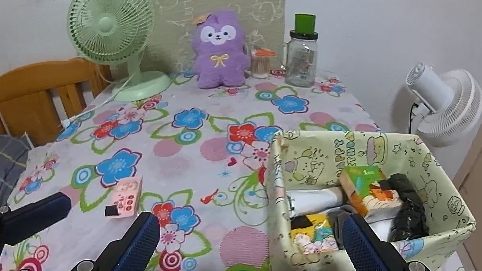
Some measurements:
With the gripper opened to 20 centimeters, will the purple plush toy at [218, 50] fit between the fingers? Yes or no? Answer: Yes.
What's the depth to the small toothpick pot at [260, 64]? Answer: About 64.2 centimeters from the camera.
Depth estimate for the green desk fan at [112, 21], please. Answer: The camera is 41.1 centimeters from the green desk fan at [112, 21].
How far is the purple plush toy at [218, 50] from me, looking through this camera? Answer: Around 57.7 centimeters.
